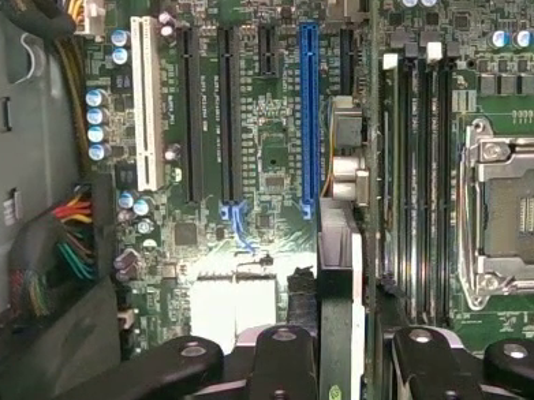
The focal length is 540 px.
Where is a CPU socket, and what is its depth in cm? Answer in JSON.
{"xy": [531, 201], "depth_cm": 28.0}
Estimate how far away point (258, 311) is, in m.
0.282
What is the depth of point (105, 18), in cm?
27.0
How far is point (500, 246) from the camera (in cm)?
28.2
